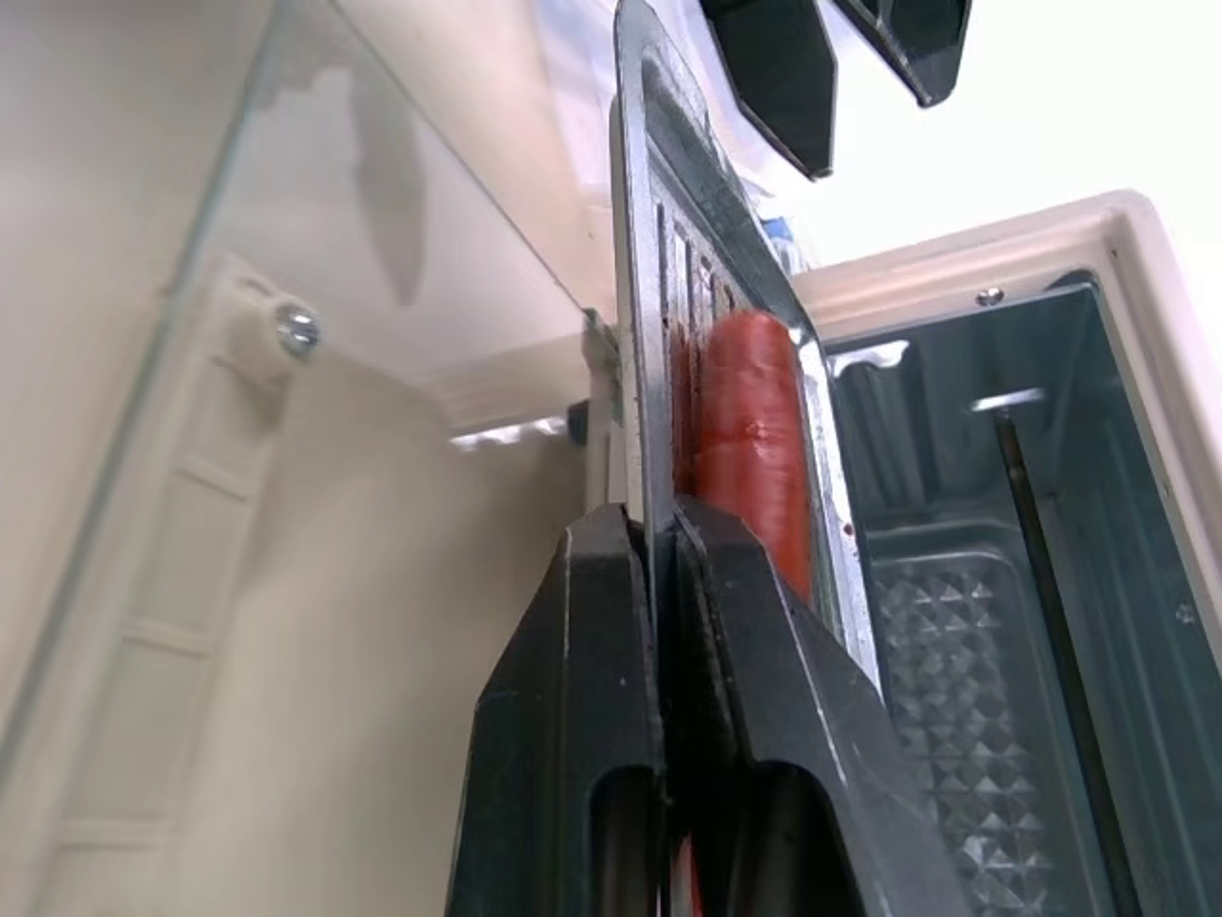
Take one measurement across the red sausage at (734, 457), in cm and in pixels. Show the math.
Actual size ≈ 1.8 cm
Opposite edges: (696, 459), (805, 456)
Apparent size = sqrt((805 - 696)^2 + (459 - 456)^2) = 109 px
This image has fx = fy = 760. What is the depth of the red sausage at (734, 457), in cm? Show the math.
Depth = focal length * actual size / apparent size = 760 * 1.8 / 109 = 12.6 cm
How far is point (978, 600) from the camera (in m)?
0.326
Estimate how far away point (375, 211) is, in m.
0.200
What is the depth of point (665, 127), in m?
0.148
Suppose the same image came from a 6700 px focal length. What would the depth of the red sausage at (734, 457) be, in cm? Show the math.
Depth = focal length * actual size / apparent size = 6700 * 1.8 / 109 = 110.6 cm
